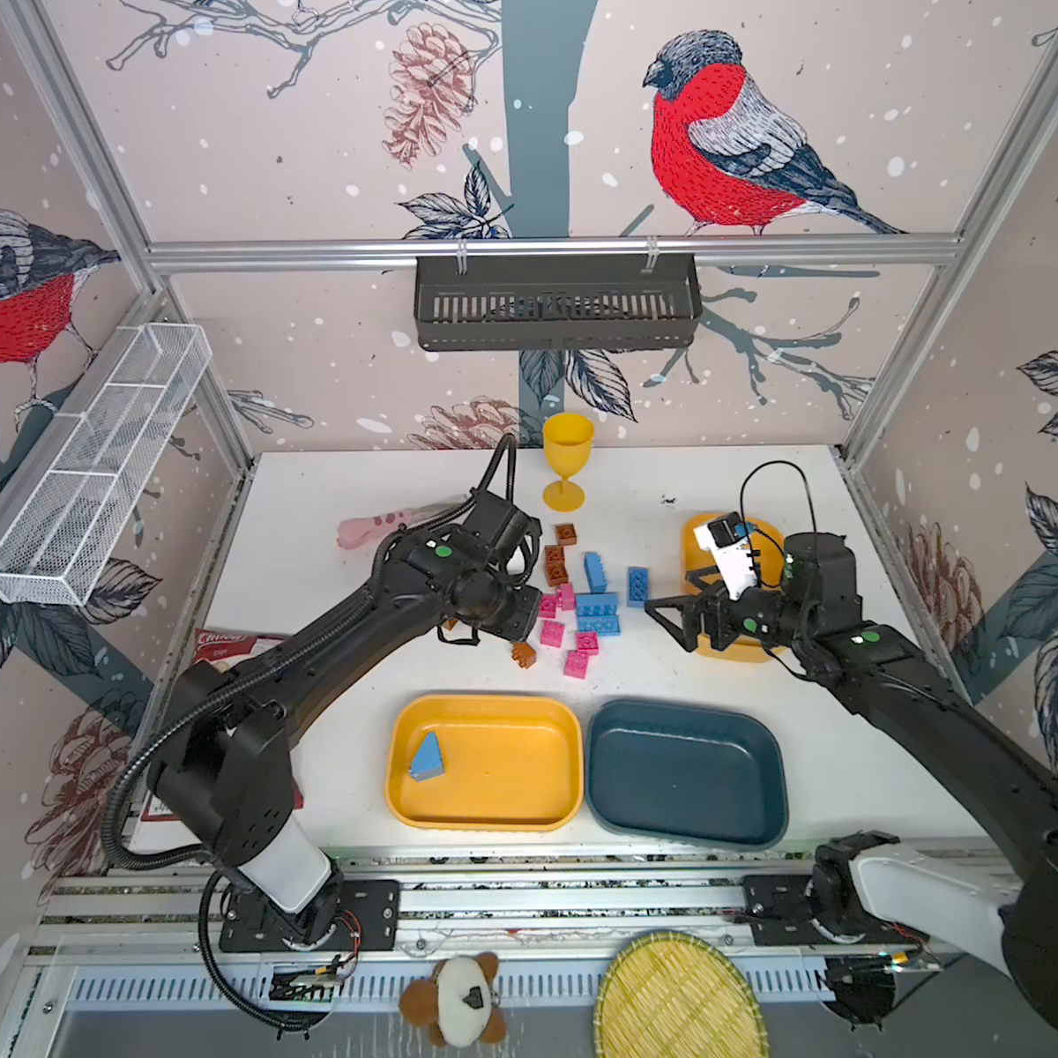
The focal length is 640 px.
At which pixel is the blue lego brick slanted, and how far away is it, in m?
(428, 763), 0.844 m
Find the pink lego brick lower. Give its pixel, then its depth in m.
(552, 633), 0.976 m
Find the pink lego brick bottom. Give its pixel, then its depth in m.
(575, 666), 0.943 m
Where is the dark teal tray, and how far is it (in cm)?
(669, 773), 84.6 cm
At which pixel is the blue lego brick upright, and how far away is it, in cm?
(596, 569), 105.6 cm
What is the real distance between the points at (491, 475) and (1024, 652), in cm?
75.7
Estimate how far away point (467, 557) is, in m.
0.607
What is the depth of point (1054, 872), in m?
0.396
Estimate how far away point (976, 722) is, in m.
0.508
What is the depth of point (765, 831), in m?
0.797
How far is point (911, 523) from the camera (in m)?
1.115
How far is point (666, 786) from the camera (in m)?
0.840
